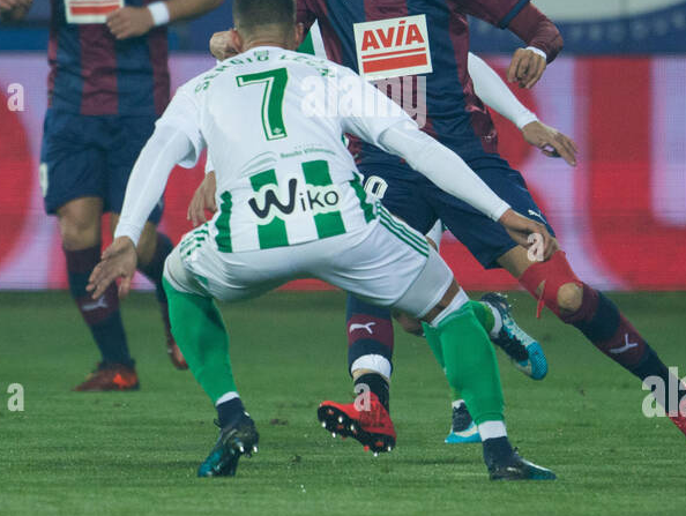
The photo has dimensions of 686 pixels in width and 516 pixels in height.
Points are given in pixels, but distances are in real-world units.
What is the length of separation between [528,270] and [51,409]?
7.23ft

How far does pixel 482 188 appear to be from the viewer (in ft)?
20.2

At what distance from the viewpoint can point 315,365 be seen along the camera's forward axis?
31.6 ft

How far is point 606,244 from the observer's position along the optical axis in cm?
1190

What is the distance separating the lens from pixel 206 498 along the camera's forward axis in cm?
608

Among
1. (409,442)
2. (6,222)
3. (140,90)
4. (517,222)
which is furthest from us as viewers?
(6,222)

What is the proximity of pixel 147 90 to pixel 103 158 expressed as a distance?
33 centimetres

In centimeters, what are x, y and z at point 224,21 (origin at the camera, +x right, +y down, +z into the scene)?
(-69, -137, 1282)

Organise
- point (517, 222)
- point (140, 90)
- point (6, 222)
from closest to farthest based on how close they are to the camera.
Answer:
point (517, 222) → point (140, 90) → point (6, 222)

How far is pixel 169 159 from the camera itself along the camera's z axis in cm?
640

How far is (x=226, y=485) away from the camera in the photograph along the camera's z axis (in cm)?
632

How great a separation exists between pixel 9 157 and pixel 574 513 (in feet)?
22.4

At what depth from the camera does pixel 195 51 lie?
12.6 metres

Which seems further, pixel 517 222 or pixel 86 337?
pixel 86 337

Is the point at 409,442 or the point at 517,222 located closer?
the point at 517,222

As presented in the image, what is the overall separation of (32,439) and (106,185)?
1911 millimetres

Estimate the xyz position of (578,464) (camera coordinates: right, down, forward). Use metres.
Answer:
(0.71, 0.63, 6.77)

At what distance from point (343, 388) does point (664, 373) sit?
2.15 meters

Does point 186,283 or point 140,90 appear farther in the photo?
point 140,90

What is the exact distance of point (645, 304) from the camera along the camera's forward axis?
465 inches

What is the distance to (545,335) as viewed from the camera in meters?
11.0

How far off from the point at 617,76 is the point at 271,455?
5508mm

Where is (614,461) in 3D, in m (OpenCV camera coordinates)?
(0.84, 0.62, 6.85)
